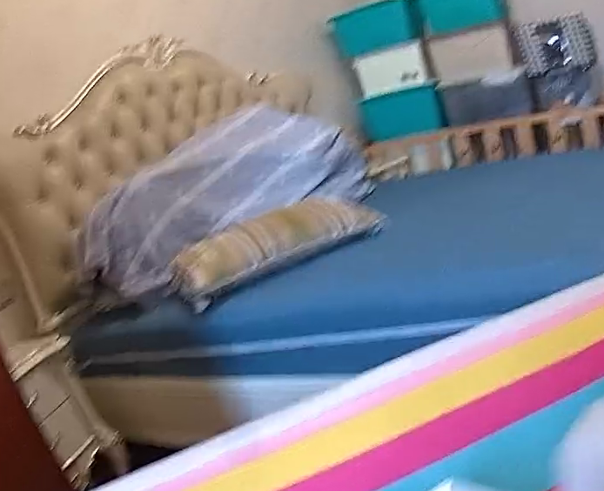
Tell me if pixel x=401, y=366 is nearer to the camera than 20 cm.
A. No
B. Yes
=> A
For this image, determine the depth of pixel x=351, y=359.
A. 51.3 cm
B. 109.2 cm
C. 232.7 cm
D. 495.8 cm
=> B
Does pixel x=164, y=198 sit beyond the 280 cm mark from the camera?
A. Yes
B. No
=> B
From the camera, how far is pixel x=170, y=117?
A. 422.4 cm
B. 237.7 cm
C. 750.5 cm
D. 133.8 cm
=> B
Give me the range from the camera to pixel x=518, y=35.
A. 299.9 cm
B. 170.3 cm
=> A
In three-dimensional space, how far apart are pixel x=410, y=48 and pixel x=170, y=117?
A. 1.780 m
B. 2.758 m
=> A
